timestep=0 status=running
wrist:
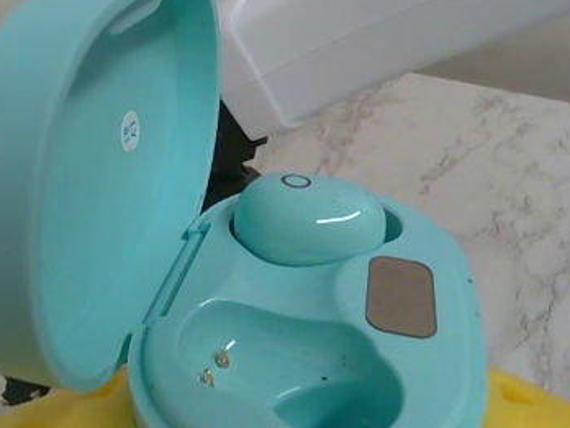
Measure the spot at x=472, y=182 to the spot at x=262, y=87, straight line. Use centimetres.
40.0 cm
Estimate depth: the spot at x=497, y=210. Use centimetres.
55.7 cm
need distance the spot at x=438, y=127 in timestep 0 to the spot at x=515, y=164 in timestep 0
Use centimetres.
9.6 cm
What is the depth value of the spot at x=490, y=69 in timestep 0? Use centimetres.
77.8 cm
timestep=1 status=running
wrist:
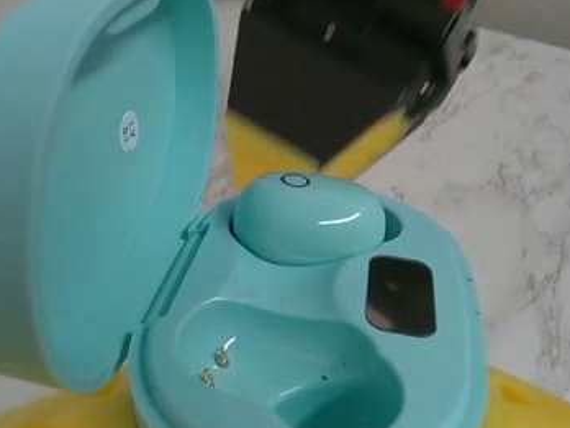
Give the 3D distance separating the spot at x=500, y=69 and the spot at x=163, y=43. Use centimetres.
58.1 cm
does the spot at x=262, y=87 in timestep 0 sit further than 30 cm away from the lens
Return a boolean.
False
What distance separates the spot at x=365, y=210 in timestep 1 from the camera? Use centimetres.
9.8 cm
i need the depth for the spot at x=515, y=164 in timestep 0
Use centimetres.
60.2 cm
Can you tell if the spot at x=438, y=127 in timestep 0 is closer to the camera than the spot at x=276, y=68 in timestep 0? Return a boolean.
False
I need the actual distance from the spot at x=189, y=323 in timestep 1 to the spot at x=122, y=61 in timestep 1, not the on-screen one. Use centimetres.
3.2 cm
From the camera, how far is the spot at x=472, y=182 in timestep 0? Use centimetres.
59.0 cm
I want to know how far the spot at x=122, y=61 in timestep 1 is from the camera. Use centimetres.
7.6 cm
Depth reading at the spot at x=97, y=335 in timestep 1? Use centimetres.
7.9 cm
